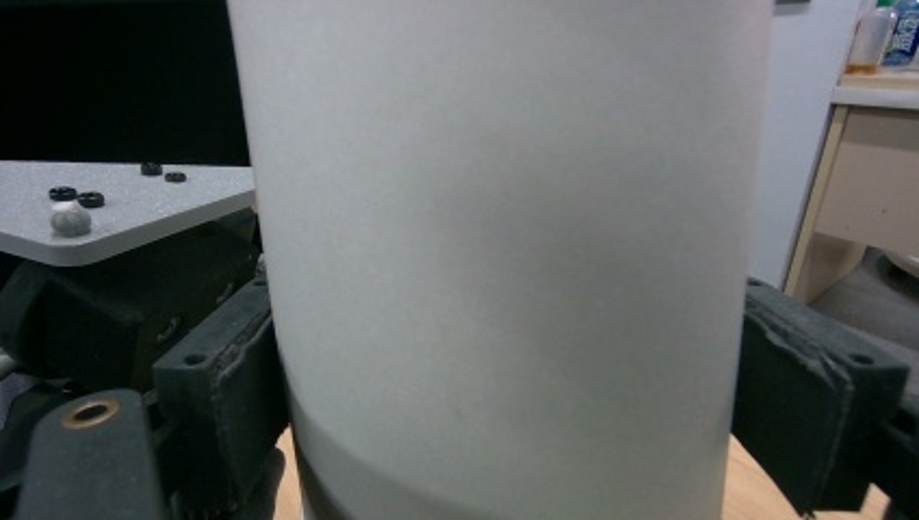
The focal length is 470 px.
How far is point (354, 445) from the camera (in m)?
0.07
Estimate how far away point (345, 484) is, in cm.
6.8
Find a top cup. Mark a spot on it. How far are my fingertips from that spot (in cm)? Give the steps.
Where the fingertips would meet: pixel (495, 287), depth ≈ 11.2 cm
Top cup: pixel (499, 217), depth ≈ 5.1 cm
Ahead = object depth − fingertip depth = 5.1 − 11.2 = -6.1 cm
Right of the fingertips ≈ -0.4 cm
Down from the fingertips ≈ -1.1 cm
Straight-line distance = √(ahead² + right² + down²) = √((-6.1)² + (-0.4)² + (-1.1)²) = 6.2 cm
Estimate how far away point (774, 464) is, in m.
0.07
